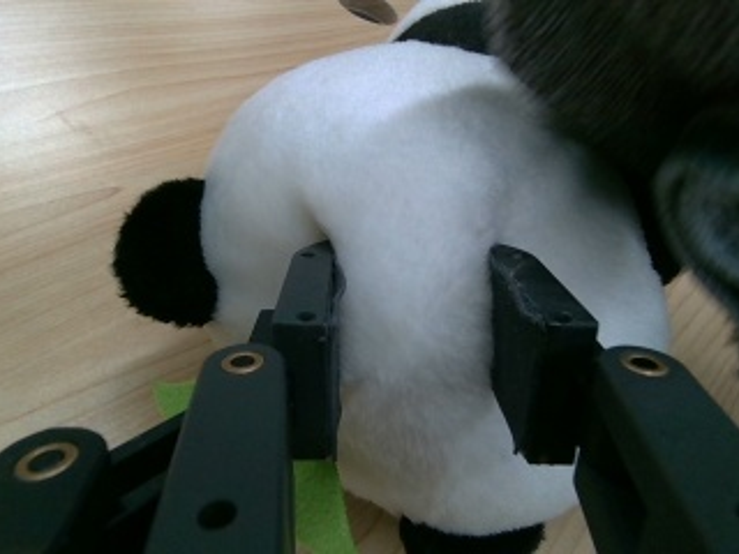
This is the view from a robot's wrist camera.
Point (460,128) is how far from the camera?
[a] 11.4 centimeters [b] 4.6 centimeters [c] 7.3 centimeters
[a]
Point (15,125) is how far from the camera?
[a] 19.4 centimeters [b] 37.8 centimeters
[a]
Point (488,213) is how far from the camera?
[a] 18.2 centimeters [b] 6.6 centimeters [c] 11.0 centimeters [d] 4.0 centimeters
[c]
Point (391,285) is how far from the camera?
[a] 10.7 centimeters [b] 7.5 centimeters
[a]
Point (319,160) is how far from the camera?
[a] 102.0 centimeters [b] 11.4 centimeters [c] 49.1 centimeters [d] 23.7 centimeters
[b]
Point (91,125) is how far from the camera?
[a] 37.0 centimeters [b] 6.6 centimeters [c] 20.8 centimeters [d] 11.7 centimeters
[c]
